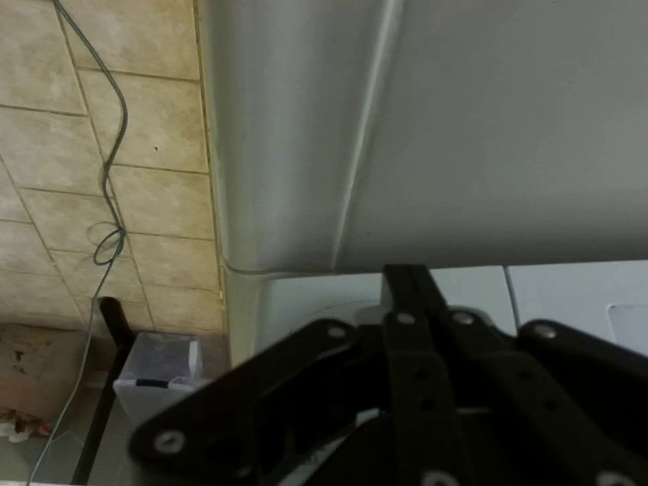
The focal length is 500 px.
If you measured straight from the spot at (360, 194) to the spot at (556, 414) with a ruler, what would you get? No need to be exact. roughly 11 cm
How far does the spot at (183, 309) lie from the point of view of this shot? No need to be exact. roughly 203 cm
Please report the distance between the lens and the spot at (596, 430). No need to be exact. roughly 8 cm
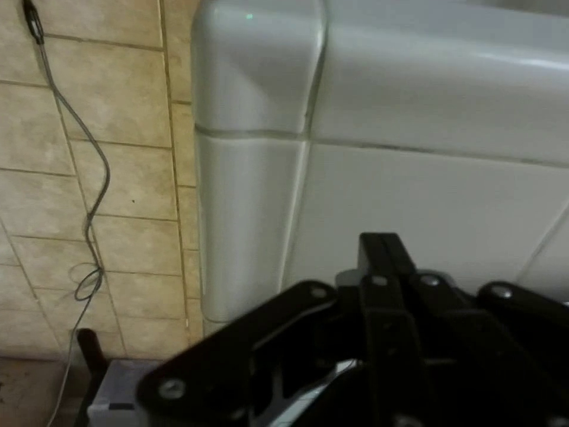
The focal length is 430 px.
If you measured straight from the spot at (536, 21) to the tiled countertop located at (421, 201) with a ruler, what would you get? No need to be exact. roughly 10 cm
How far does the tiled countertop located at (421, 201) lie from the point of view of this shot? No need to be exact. roughly 23 cm
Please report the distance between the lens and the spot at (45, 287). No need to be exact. roughly 182 cm
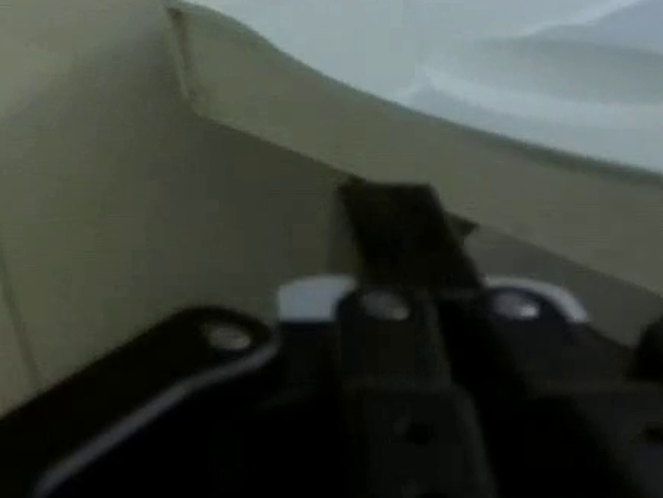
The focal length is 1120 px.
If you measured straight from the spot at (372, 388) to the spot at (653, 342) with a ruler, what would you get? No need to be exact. roughly 3 cm
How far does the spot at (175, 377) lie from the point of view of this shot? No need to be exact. roughly 11 cm
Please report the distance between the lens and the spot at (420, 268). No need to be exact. roughly 14 cm
